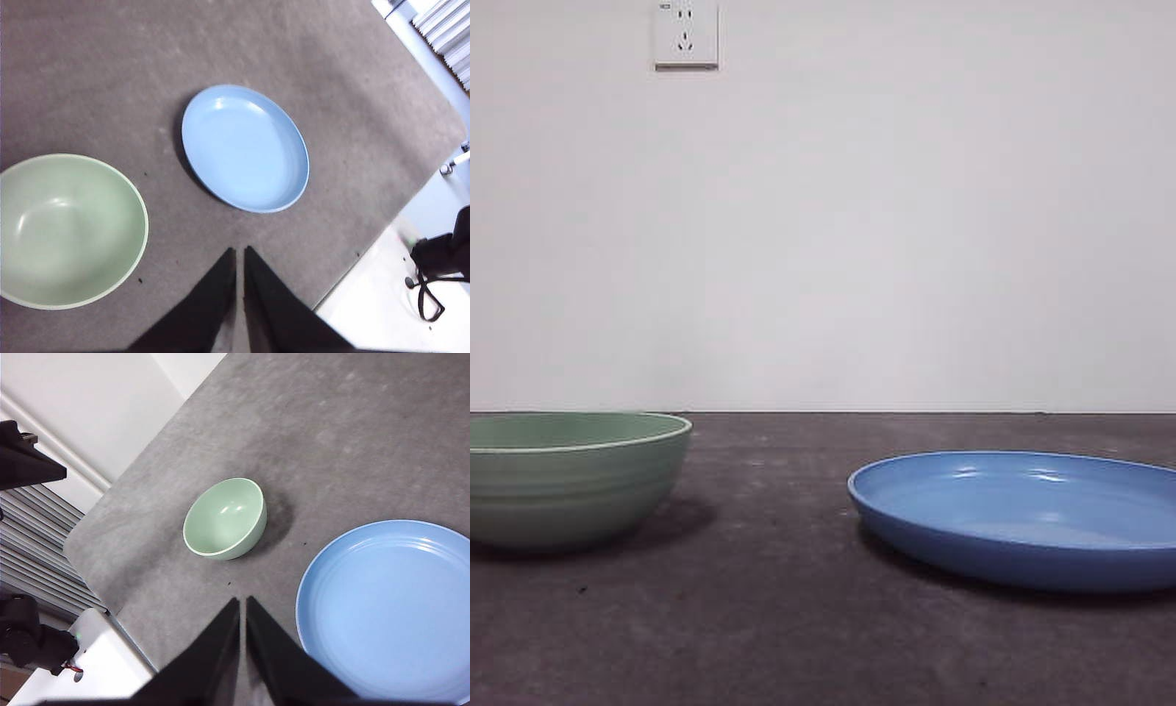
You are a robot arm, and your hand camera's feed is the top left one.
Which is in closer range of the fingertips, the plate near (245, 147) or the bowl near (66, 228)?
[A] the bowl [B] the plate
[A] the bowl
